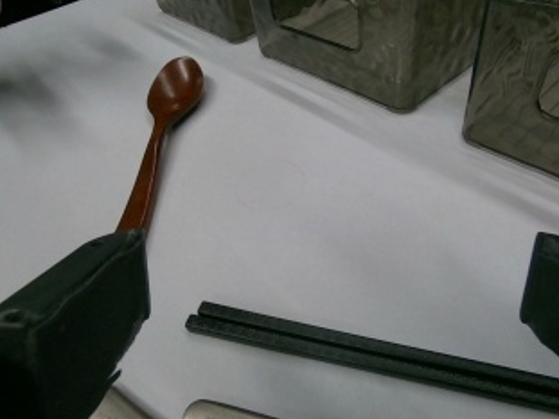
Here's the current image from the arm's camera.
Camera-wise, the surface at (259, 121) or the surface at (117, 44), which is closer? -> surface at (259, 121)
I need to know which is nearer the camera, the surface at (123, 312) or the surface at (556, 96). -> surface at (123, 312)
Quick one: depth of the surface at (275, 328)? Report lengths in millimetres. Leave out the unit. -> 156
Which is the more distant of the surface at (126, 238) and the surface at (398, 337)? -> surface at (398, 337)
